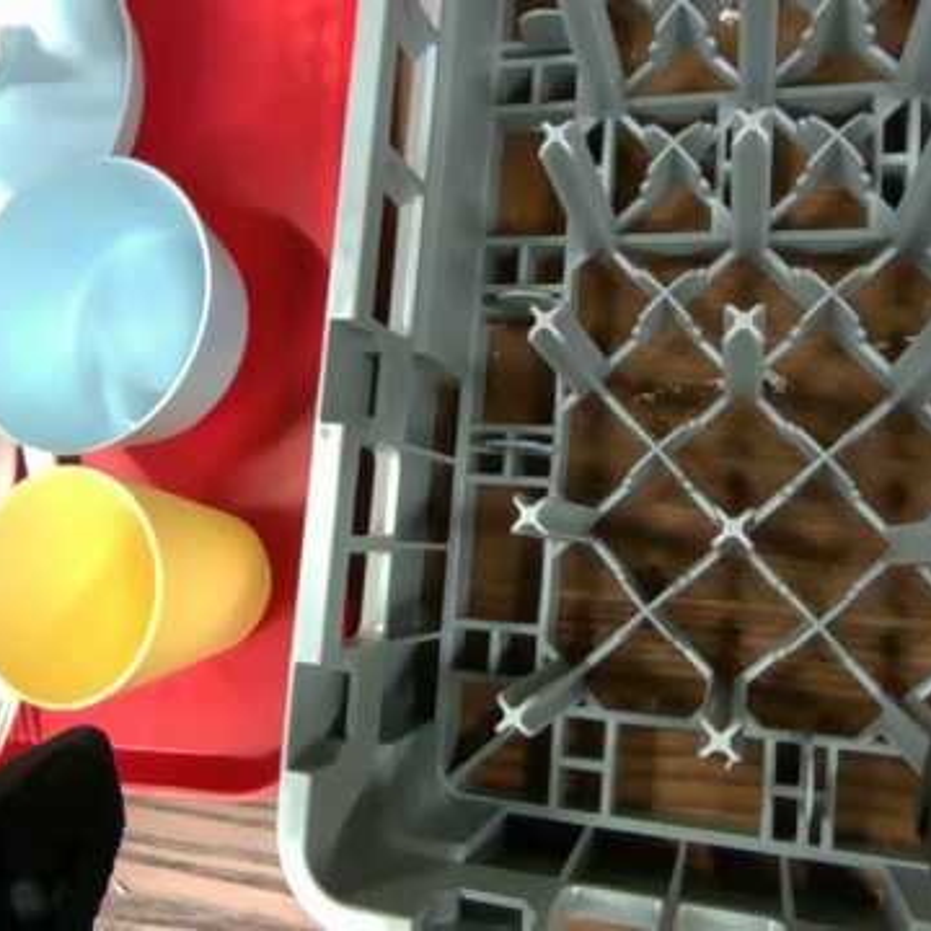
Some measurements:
I need the distance between the fingertips and the light blue bowl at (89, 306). I need it in mm.
Answer:
359
What advance is still needed to bring the fingertips level with the grey rack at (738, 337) (mm)?
Answer:
143
Quick one: is the yellow cup leftward of the tool tip?
Answer:
yes
how far do I still have to push forward to be even with the yellow cup
I need it in mm.
Answer:
190
